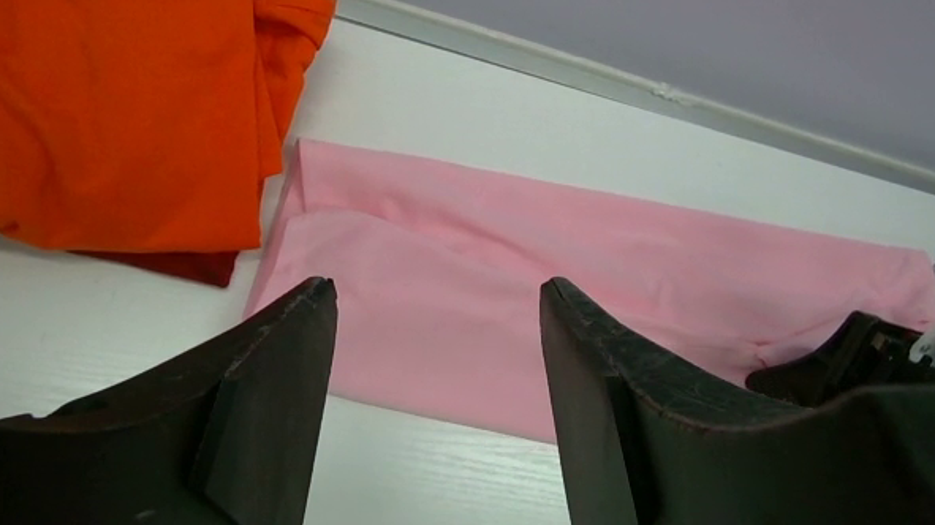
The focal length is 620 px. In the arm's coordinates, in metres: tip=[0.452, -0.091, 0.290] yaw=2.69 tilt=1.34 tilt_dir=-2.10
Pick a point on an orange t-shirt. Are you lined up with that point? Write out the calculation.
Orange t-shirt: pixel (97, 67)
Spot straight below the gripper: (320, 422)
Error right in the picture ≈ -0.151 m
Error up in the picture ≈ 0.180 m
Picture right, in the arm's axes = (cos(yaw), sin(yaw)) = (cos(2.69), sin(2.69)) = (-0.900, 0.436)
Picture up, in the arm's axes = (-sin(yaw), cos(yaw)) = (-0.436, -0.900)
Move = error right · picture right + error up · picture up = -0.151 · (-0.900, 0.436) + 0.180 · (-0.436, -0.900) = (0.057, -0.228) m
New position = tip + move = (0.452, -0.091) + (0.057, -0.228) = (0.509, -0.319) m
Length of the move = √(0.057² + (-0.228)²) = 0.235 m
Lined up (within 0.02 m)? 0.235 ≥ 0.02, so no
